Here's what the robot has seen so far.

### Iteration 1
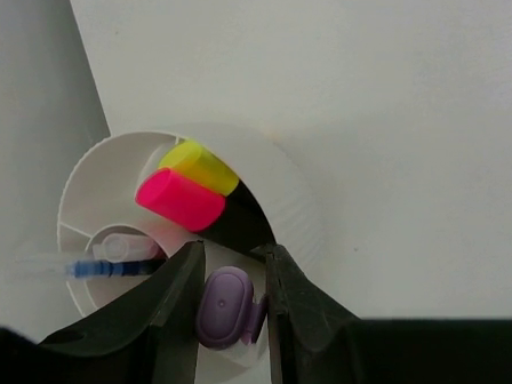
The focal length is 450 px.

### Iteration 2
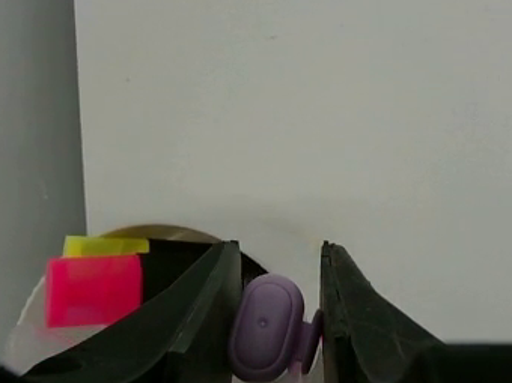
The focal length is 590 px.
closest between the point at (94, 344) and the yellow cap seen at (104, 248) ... The point at (94, 344)
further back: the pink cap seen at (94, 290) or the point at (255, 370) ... The pink cap seen at (94, 290)
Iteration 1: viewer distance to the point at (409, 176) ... 0.269m
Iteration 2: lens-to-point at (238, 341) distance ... 0.123m
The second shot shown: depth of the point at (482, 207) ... 0.274m
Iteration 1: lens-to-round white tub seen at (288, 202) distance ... 0.234m
